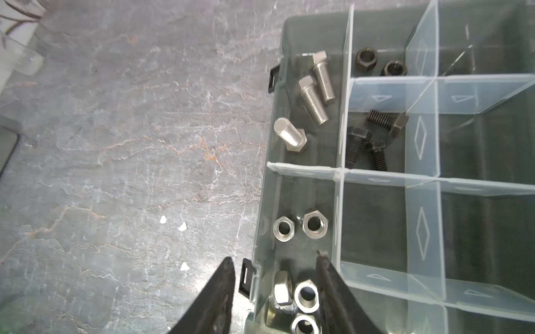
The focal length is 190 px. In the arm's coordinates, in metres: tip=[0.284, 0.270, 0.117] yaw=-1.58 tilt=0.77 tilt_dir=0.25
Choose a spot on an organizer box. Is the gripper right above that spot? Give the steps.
Organizer box: at (265, 202)
Spot straight below the gripper: (297, 243)
Error right in the picture ≈ -0.022 m
Error up in the picture ≈ 0.036 m
Picture right, in the arm's axes = (cos(yaw), sin(yaw)) = (cos(-1.58), sin(-1.58)) = (-0.009, -1.000)
Picture up, in the arm's axes = (-sin(yaw), cos(yaw)) = (1.000, -0.009)
Move = error right × picture right + error up × picture up = -0.022 × (-0.009, -1.000) + 0.036 × (1.000, -0.009) = (0.036, 0.022) m
Target = tip + move = (0.284, 0.270) + (0.036, 0.022) = (0.320, 0.292) m
Length of the move = √(0.036² + 0.022²) = 0.042 m
Lined up (within 0.02 m)? 0.042 ≥ 0.02, so no
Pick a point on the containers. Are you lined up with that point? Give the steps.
Containers: at (382, 220)
Spot straight below the gripper: (297, 243)
Error right in the picture ≈ 0.081 m
Error up in the picture ≈ 0.022 m
Picture right, in the arm's axes = (cos(yaw), sin(yaw)) = (cos(-1.58), sin(-1.58)) = (-0.009, -1.000)
Picture up, in the arm's axes = (-sin(yaw), cos(yaw)) = (1.000, -0.009)
Move = error right × picture right + error up × picture up = 0.081 × (-0.009, -1.000) + 0.022 × (1.000, -0.009) = (0.021, -0.081) m
Target = tip + move = (0.284, 0.270) + (0.021, -0.081) = (0.305, 0.189) m
Length of the move = √(0.021² + (-0.081)²) = 0.084 m
Lined up (within 0.02 m)? 0.084 ≥ 0.02, so no
